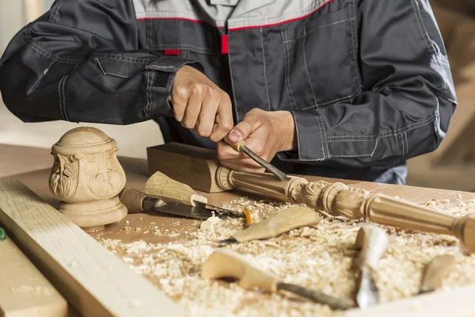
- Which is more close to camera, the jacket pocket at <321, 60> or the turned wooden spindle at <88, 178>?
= turned wooden spindle
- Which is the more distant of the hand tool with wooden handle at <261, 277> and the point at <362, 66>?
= point at <362, 66>
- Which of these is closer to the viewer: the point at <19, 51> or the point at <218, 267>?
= point at <218, 267>
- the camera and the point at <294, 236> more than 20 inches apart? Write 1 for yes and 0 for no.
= 1
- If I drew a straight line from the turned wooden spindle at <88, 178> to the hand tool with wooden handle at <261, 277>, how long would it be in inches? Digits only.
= 13
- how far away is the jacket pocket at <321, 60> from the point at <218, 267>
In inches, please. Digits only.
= 28
